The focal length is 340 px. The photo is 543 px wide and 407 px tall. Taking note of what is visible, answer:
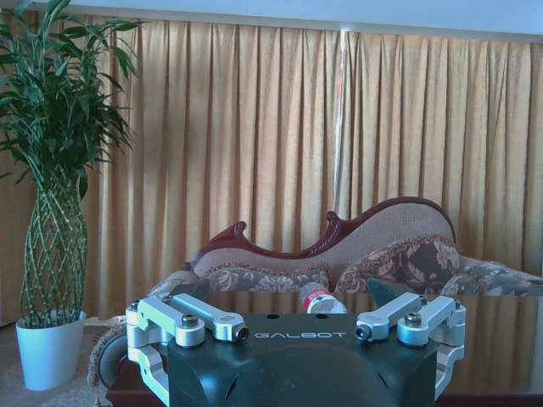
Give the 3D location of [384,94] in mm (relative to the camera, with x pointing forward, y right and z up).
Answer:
(2651, 893, 903)

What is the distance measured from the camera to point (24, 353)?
1739 millimetres

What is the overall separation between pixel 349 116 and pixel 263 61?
31.11 inches

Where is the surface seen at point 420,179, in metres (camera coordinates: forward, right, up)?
(2.698, 1.197, 0.231)

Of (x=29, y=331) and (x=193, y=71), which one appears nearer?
(x=29, y=331)

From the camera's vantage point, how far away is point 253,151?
2.565m

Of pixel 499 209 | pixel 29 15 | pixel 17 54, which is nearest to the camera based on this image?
pixel 17 54

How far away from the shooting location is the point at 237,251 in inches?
78.93

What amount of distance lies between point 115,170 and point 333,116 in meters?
1.706

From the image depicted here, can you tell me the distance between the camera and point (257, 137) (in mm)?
2571

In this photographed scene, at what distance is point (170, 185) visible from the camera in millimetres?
2553

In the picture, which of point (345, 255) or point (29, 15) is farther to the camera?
point (29, 15)

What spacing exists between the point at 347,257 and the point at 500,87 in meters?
2.020

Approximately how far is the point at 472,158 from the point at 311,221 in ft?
4.685

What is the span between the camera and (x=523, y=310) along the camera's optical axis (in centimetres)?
78.8

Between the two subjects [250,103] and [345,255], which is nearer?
[345,255]

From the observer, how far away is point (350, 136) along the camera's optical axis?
2.614m

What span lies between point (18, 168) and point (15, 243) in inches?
22.19

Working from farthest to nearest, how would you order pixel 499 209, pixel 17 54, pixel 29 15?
1. pixel 499 209
2. pixel 29 15
3. pixel 17 54

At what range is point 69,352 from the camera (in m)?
1.847

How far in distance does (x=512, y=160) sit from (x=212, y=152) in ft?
7.961

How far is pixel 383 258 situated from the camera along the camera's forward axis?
1841 mm

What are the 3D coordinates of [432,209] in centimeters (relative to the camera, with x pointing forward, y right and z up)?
(208.6, 100.1, -0.7)
